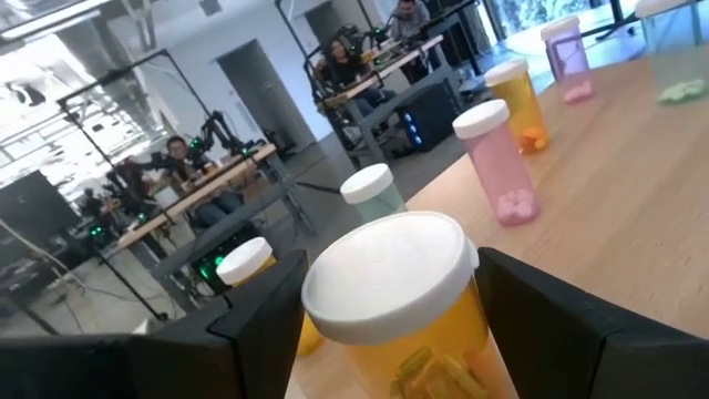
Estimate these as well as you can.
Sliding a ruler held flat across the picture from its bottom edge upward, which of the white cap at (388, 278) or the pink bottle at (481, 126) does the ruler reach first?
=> the white cap
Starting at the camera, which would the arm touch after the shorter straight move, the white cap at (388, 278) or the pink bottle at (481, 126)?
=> the white cap
